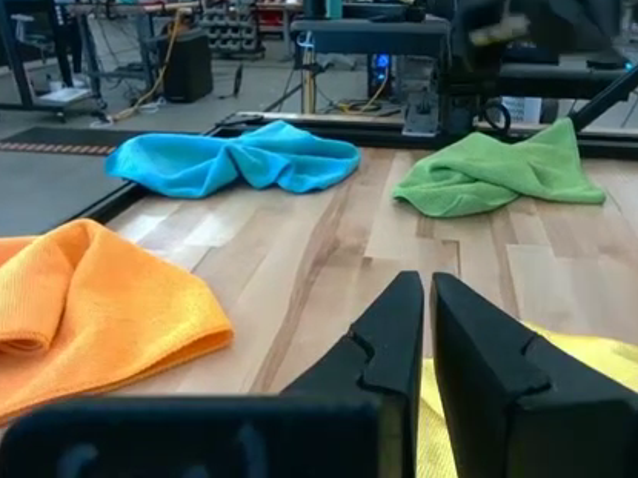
sideways offset the orange towel at x=46, y=317 vs gripper
1) 8 inches to the right
2) 8 inches to the left
Answer:
2
Straight-line distance, gripper fingertips to the small darker green microfiber towel at x=485, y=171?
1) 27 inches
2) 8 inches
3) 4 inches
4) 15 inches
Answer:
4
What's the gripper-frame vertical offset between the gripper's line and the orange towel at x=46, y=317?
1) 4 inches up
2) 4 inches down
Answer:
2
How far away along the pointing direction is the orange towel at x=46, y=317 from the gripper fingertips?
1) 6 inches
2) 1 inch
3) 13 inches
4) 3 inches
Answer:
1
